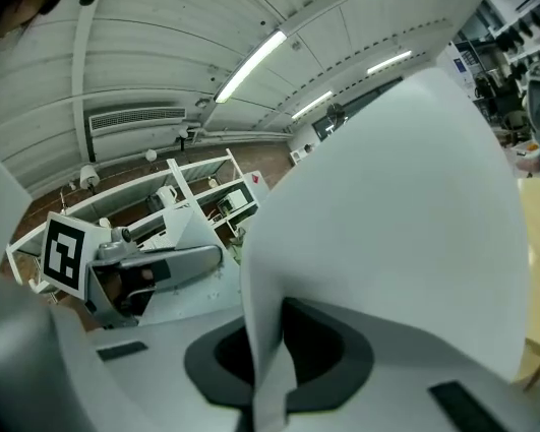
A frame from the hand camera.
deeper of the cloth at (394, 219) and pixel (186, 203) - pixel (186, 203)
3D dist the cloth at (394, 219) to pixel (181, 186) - 2.02 m
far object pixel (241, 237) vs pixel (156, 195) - pixel (241, 237)
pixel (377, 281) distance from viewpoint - 0.06 m
